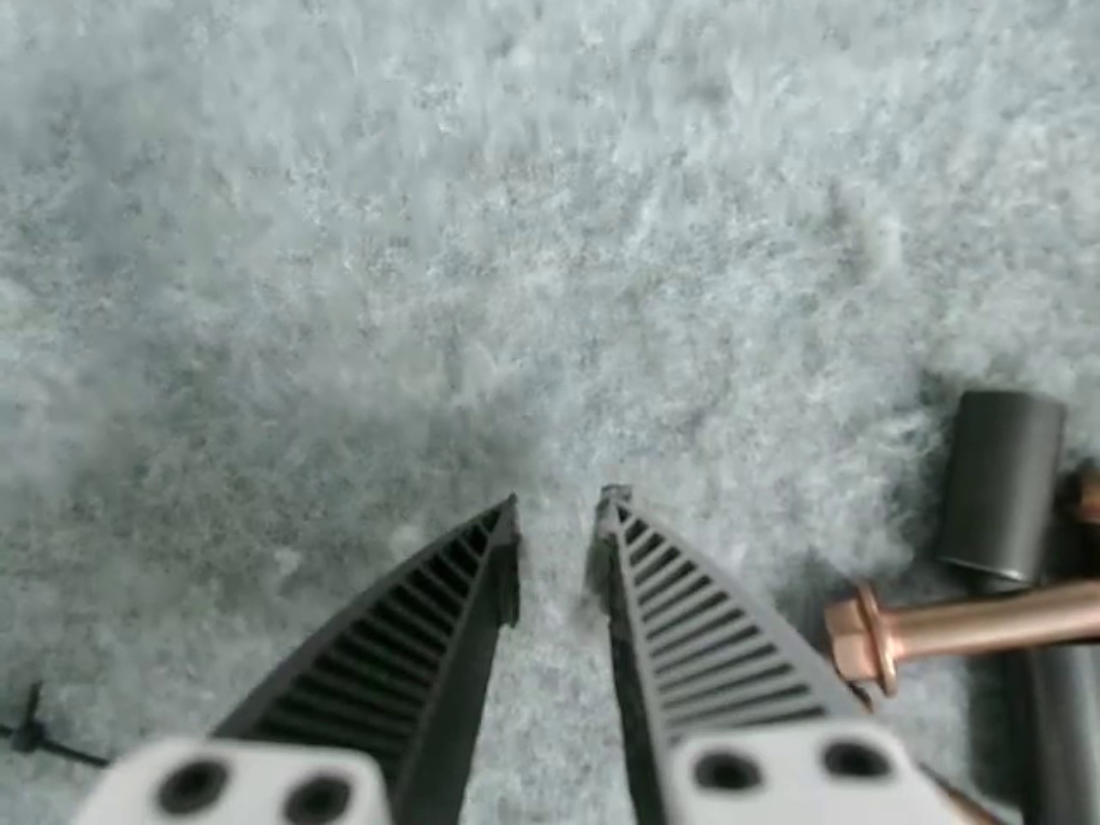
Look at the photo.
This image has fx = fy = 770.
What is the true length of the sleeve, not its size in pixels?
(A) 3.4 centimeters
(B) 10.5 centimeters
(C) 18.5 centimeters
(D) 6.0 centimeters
(A)
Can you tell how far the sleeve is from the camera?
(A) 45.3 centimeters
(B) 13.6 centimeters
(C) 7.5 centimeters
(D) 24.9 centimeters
(B)
